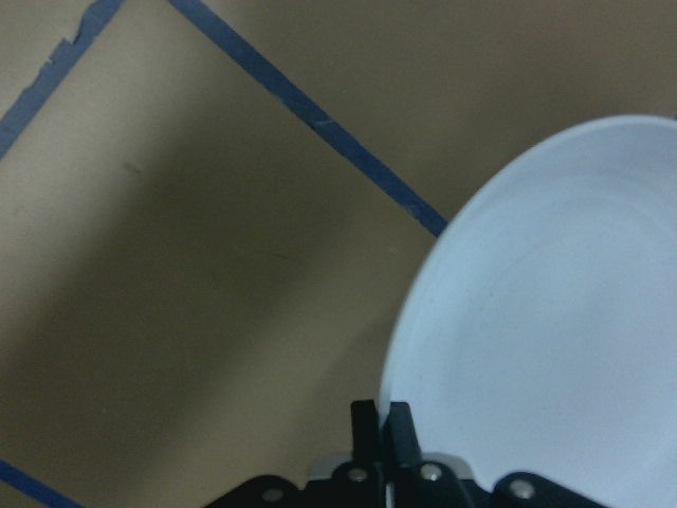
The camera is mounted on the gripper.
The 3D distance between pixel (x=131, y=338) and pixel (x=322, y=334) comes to 96 millimeters.
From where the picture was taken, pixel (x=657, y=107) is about 250 millimeters away.
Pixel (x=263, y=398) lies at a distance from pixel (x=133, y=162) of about 136 millimeters.
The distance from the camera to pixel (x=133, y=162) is 228 millimeters.
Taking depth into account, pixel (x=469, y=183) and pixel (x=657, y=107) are 105 millimeters apart.
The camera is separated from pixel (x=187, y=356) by 251 millimeters.
